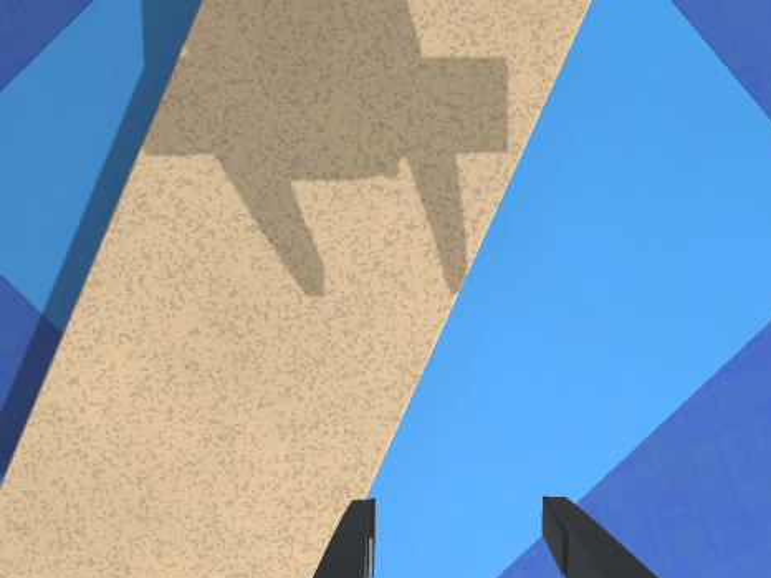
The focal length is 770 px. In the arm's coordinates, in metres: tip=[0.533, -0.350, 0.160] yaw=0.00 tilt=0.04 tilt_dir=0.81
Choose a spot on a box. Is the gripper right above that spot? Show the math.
Box: pixel (265, 303)
Spot straight below the gripper: (420, 392)
Error right in the picture ≈ -0.051 m
Error up in the picture ≈ 0.040 m
Picture right, in the arm's axes = (cos(yaw), sin(yaw)) = (cos(0.00), sin(0.00)) = (1.000, 0.000)
Picture up, in the arm's axes = (-sin(yaw), cos(yaw)) = (0.000, 1.000)
Move = error right × picture right + error up × picture up = -0.051 × (1.000, 0.000) + 0.040 × (0.000, 1.000) = (-0.051, 0.040) m
Target = tip + move = (0.533, -0.350) + (-0.051, 0.040) = (0.482, -0.310) m
Length of the move = √((-0.051)² + 0.040²) = 0.065 m
Lined up (within 0.02 m)? 0.065 ≥ 0.02, so no
